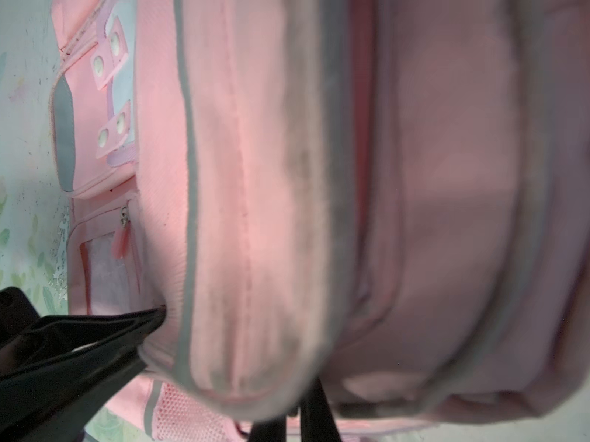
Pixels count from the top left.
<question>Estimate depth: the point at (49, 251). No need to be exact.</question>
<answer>Its depth is about 36 centimetres.</answer>
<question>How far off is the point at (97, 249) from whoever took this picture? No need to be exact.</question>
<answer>The camera is 17 centimetres from the point at (97, 249).</answer>
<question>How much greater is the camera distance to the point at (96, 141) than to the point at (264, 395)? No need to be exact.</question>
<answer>10 centimetres.</answer>
